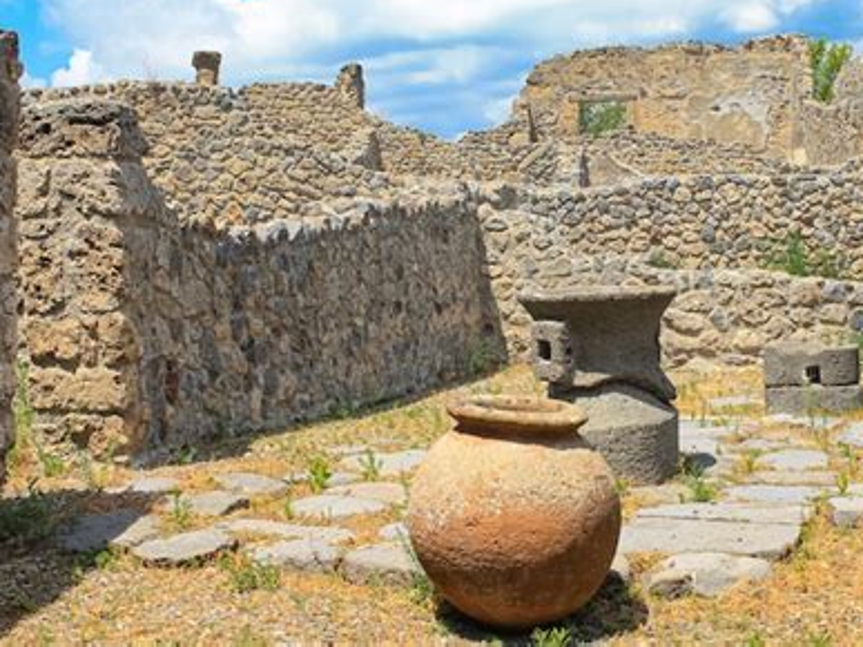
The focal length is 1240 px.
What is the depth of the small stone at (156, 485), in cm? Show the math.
Opposite edges: (128, 485), (179, 485)
True span: about 29.4 cm
Span in pixels = 179 - 128 = 51 px
Depth = focal length * true span / span in pixels = 1240 * 29.4 / 51 = 714.8 cm
